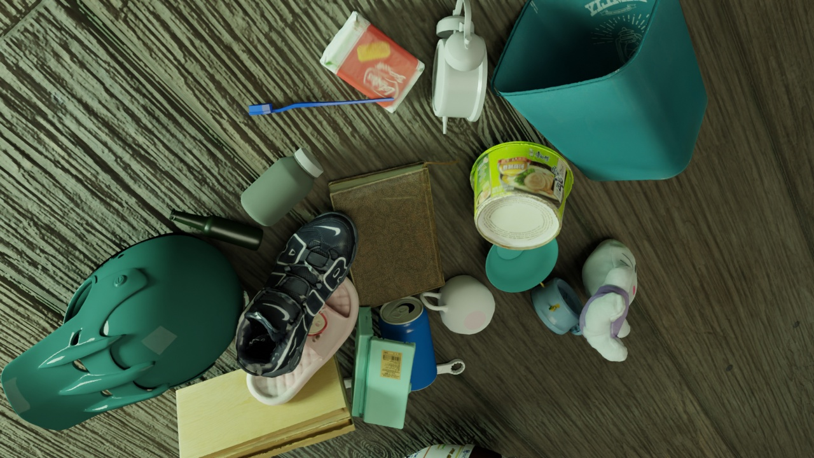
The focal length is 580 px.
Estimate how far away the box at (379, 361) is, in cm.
91.2
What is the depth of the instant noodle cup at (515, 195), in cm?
82.2
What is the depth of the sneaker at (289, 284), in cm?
75.8
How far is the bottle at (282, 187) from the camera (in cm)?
77.9
